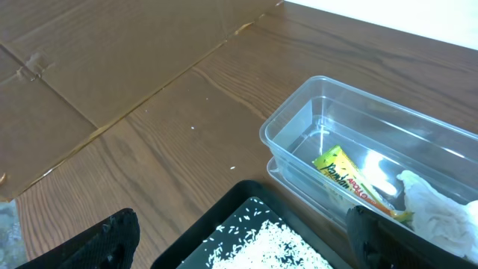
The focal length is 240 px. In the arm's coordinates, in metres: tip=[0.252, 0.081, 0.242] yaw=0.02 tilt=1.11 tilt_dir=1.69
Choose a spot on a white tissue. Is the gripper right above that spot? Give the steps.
White tissue: at (445, 220)
Going straight down, the gripper lands: below the image
Offset right in the image ≈ 0.191 m
Offset up in the image ≈ 0.055 m
Image right, in the arm's axes = (cos(yaw), sin(yaw)) = (cos(0.02), sin(0.02)) = (1.000, 0.020)
Image up, in the arm's axes = (-sin(yaw), cos(yaw)) = (-0.020, 1.000)
Move = offset right × image right + offset up × image up = 0.191 × (1.000, 0.020) + 0.055 × (-0.020, 1.000) = (0.190, 0.059) m
Target = tip + move = (0.252, 0.081) + (0.190, 0.059) = (0.442, 0.140) m
Distance to move = √(0.190² + 0.059²) = 0.199 m
Lined up (within 0.02 m)? 0.199 ≥ 0.02, so no
